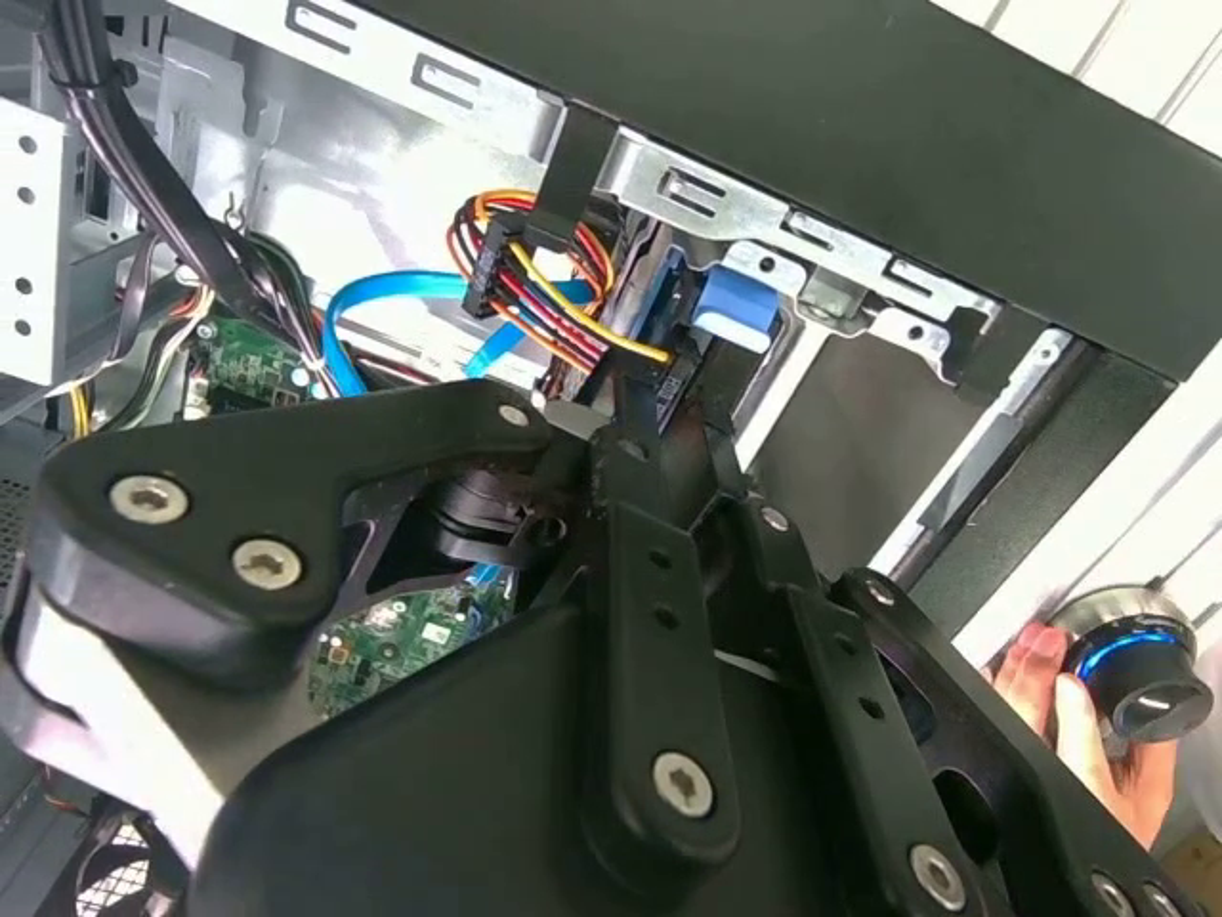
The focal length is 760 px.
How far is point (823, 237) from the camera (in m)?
0.141
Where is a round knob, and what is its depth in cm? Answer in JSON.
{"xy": [1142, 692], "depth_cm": 36.1}
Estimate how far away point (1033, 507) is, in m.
0.162
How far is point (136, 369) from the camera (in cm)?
33.4
